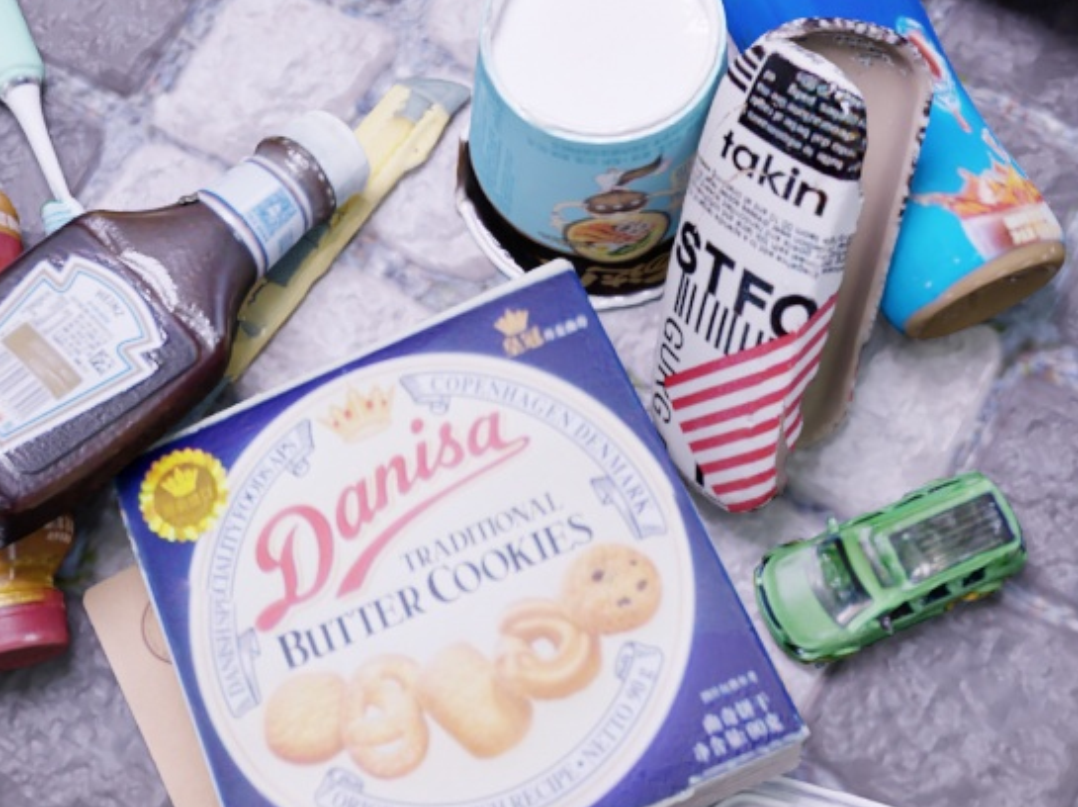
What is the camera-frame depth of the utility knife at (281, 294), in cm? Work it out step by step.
Opposite edges: (467, 88), (189, 417)
Real size across the line of sight ≈ 16.4 cm
Size in pixels = √((467 − 189)² + (417 − 88)²) = 431 px
Focal length ≈ 1810 px
Distance = focal length × real size / size in pixels = 1810 × 16.4 / 431 = 68.9 cm
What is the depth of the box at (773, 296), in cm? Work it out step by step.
Opposite edges: (842, 18), (714, 502)
Real size across the line of sight ≈ 16.5 cm
Size in pixels = √((842 − 714)² + (502 − 18)²) = 501 px
Distance = focal length × real size / size in pixels = 1810 × 16.5 / 501 = 59.6 cm
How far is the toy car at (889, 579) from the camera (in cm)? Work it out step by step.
Opposite edges: (765, 620), (1012, 511)
Real size across the line of sight ≈ 9.1 cm
Size in pixels = √((1012 − 765)² + (620 − 511)²) = 270 px
Distance = focal length × real size / size in pixels = 1810 × 9.1 / 270 = 61.0 cm
